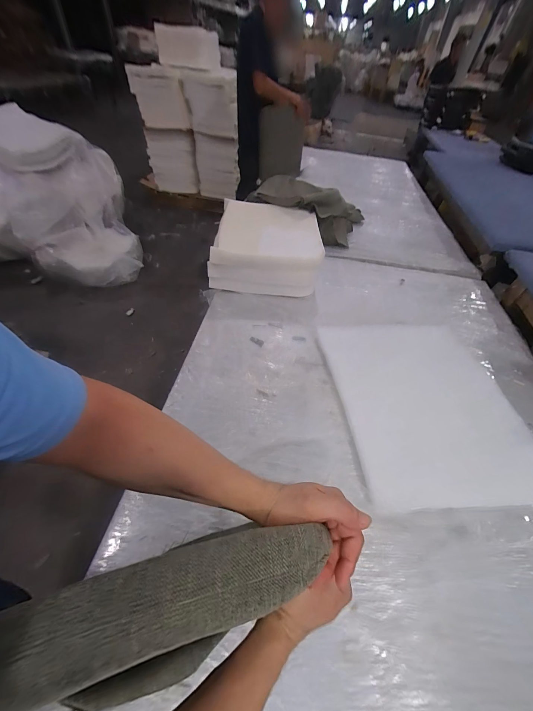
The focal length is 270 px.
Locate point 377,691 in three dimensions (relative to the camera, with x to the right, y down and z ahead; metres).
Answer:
(0.181, 0.546, 0.439)

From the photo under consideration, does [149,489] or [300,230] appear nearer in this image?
[149,489]

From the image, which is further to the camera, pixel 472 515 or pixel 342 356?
pixel 342 356

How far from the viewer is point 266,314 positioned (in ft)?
3.312

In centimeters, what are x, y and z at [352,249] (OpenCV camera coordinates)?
(43.3, -53.4, 136.0)

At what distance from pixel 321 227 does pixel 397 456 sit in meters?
1.058

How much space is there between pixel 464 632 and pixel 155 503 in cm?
64.5

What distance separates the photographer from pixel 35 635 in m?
0.191

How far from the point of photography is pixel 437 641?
1.592 ft

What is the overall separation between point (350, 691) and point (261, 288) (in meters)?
1.033

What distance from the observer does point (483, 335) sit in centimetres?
100.6

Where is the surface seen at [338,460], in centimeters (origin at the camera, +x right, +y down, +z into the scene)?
(18.1, 26.3, 67.6)

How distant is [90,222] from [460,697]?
274.7 cm

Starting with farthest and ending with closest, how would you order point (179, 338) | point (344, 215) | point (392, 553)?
point (179, 338) > point (344, 215) > point (392, 553)

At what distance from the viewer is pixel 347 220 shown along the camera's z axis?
1.442m

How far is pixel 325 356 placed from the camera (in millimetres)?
886

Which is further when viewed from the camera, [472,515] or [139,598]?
[472,515]

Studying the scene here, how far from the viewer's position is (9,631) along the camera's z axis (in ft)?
0.630

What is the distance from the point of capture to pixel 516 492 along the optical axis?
2.042 ft

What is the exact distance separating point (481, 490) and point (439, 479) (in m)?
0.091

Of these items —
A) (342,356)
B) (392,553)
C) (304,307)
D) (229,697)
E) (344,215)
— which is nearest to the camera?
(229,697)

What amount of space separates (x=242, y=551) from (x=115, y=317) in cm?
193.7

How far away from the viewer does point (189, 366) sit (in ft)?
2.747
